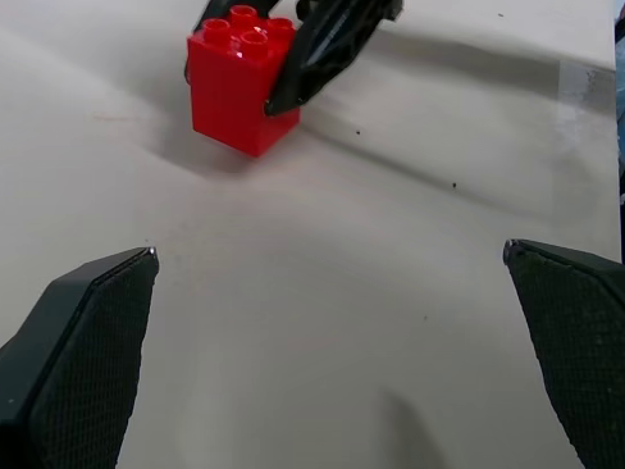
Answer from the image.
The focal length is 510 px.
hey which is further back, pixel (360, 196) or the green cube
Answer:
No green cube in view, so I can't say.
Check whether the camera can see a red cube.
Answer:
Yep
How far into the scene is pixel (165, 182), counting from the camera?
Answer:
Maybe 190 mm.
